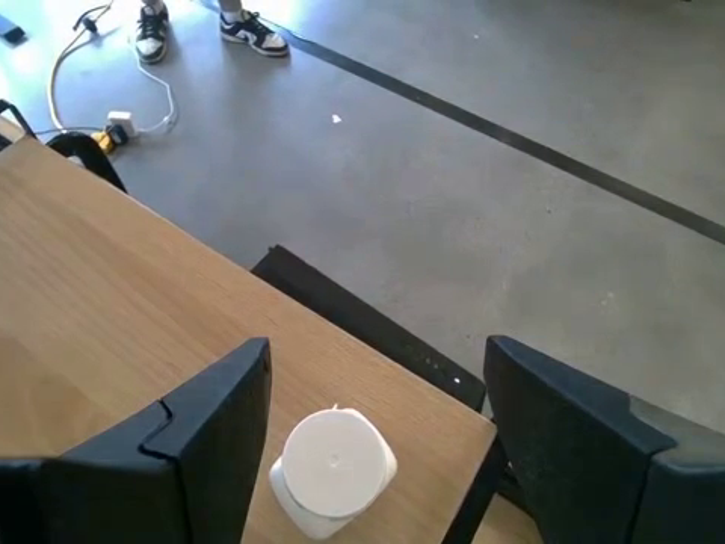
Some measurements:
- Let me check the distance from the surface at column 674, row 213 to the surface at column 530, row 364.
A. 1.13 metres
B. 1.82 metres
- B
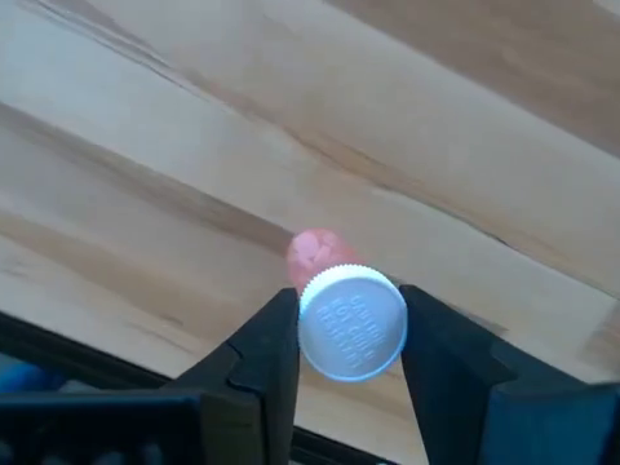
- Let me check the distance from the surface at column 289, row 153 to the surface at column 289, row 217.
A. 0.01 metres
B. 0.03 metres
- B
